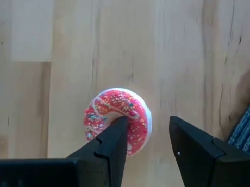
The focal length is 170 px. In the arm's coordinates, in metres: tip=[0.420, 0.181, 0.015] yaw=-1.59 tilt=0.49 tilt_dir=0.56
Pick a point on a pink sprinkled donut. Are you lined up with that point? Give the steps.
Pink sprinkled donut: pixel (138, 123)
Going straight down, the gripper lands at: (151, 122)
Offset right in the image: about -0.008 m
Offset up in the image: about 0.000 m
Image right, in the arm's axes = (cos(yaw), sin(yaw)) = (cos(-1.59), sin(-1.59)) = (-0.019, -1.000)
Image up, in the arm's axes = (-sin(yaw), cos(yaw)) = (1.000, -0.019)
Move = offset right * image right + offset up * image up = -0.008 * (-0.019, -1.000) + 0.000 * (1.000, -0.019) = (0.000, 0.008) m
New position = tip + move = (0.420, 0.181) + (0.000, 0.008) = (0.420, 0.189) m
Distance to move = sqrt(0.000^2 + 0.008^2) = 0.008 m
Lined up (within 0.02 m)? 0.008 < 0.02, so yes
